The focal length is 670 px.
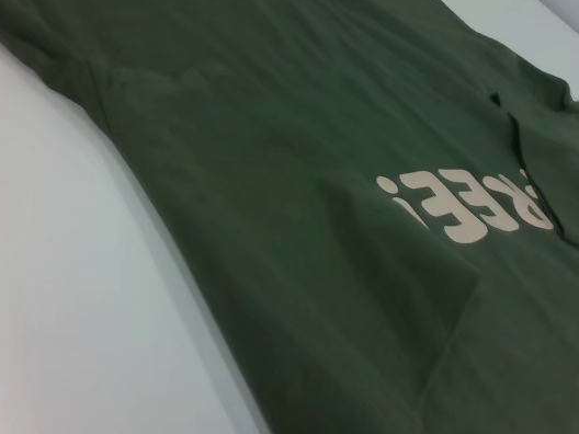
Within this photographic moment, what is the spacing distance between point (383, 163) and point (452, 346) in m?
0.13

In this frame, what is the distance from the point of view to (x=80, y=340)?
0.20 m

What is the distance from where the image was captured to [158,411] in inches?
7.88

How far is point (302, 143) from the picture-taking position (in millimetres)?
355

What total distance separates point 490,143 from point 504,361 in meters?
0.22

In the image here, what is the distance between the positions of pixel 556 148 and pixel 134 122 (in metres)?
0.32

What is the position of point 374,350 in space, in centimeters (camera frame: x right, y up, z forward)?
(3.3, -5.2, 25.9)

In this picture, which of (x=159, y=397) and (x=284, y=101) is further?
(x=284, y=101)

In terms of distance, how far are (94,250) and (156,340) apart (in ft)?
0.13

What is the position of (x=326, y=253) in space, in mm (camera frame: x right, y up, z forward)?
(16, -16, 292)

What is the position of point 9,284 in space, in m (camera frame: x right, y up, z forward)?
(-0.086, -0.021, 0.206)

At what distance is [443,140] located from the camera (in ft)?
1.46

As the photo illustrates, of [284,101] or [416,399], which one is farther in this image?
[284,101]

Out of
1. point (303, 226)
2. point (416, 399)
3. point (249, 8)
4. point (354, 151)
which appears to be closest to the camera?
point (416, 399)

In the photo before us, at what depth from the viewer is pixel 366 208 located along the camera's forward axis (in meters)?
0.32

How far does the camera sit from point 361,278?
28.8 centimetres

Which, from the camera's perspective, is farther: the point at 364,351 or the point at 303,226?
the point at 303,226

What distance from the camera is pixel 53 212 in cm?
23.7

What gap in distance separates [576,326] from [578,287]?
0.04 metres

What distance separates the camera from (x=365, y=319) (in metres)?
0.27

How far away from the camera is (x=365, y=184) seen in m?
0.35

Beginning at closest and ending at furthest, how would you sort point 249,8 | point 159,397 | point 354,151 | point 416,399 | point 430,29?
point 159,397 < point 416,399 < point 354,151 < point 249,8 < point 430,29

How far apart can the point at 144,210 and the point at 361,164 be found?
0.14 meters
